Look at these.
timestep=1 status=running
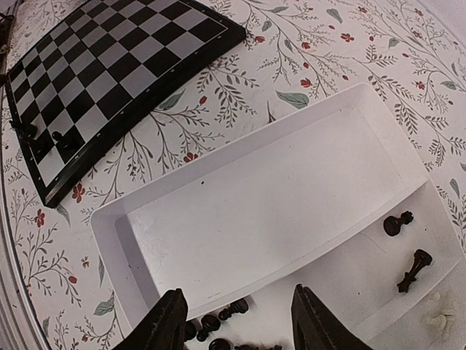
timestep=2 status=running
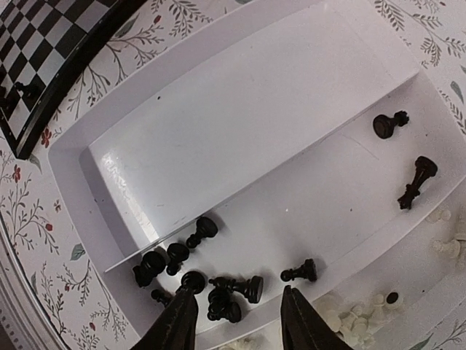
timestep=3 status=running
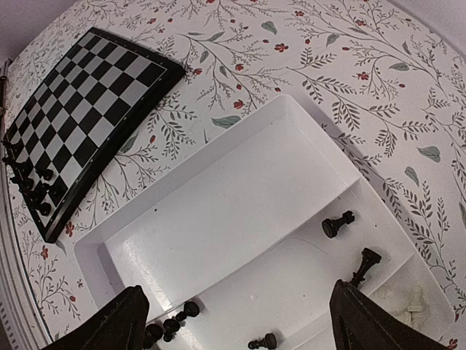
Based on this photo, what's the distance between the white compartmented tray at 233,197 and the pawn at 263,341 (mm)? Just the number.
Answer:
135
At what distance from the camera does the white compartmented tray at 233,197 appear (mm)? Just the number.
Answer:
232
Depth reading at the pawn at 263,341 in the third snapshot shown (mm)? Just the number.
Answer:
179
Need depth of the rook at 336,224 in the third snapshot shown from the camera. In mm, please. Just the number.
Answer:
197
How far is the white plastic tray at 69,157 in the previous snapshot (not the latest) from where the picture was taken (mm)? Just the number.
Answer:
174
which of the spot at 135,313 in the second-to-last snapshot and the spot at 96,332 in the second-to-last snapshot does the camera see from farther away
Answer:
spot at 96,332 in the second-to-last snapshot
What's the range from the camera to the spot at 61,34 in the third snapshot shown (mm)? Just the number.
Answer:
432
